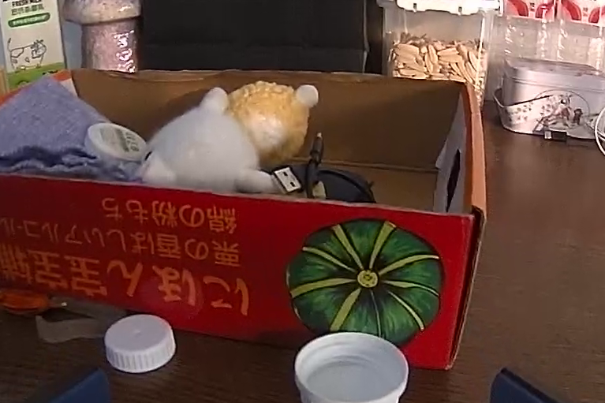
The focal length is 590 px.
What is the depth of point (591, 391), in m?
0.21
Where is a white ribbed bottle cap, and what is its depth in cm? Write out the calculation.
Location: (350, 378)
Edge pixels: (296, 381), (406, 381)
Size in the image = 406 − 296 = 110 px
Actual size ≈ 4.0 cm
Distance from the camera = focal length × actual size / size in the image = 590 × 4.0 / 110 = 21.5 cm
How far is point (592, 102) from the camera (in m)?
0.50
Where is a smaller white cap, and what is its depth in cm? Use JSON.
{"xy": [136, 341], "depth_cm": 23.3}
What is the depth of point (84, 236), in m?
0.24
